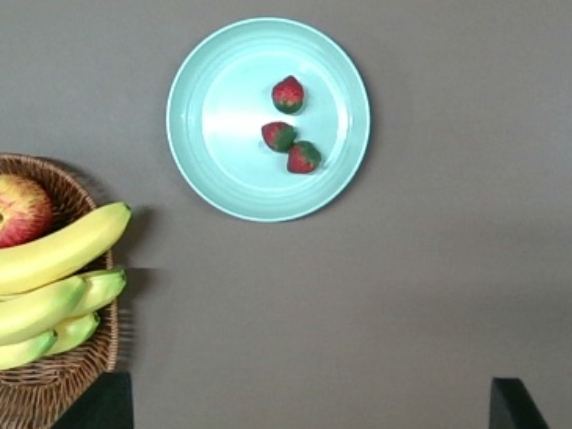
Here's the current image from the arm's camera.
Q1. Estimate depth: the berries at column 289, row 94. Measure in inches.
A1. ~22.8 inches

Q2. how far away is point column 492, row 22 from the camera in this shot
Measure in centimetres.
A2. ~58.2 centimetres

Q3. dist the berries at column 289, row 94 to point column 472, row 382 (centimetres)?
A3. ~34.4 centimetres

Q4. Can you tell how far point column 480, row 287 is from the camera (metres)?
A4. ~0.604 metres

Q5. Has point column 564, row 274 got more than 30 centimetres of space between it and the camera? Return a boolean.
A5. true

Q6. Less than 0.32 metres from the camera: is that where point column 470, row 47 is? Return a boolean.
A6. false

